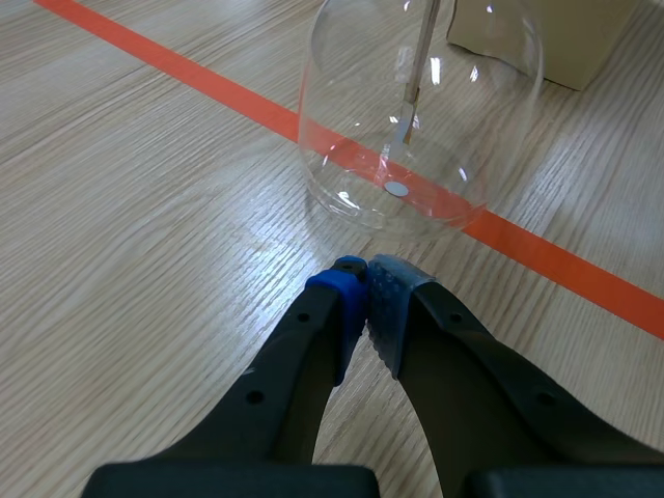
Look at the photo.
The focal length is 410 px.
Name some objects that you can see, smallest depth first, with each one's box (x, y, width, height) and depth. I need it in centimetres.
red tape strip: [35, 0, 629, 338]; 17.3 cm
clear plastic cup: [299, 0, 244, 239]; 21.2 cm
cardboard box: [447, 0, 192, 90]; 24.1 cm

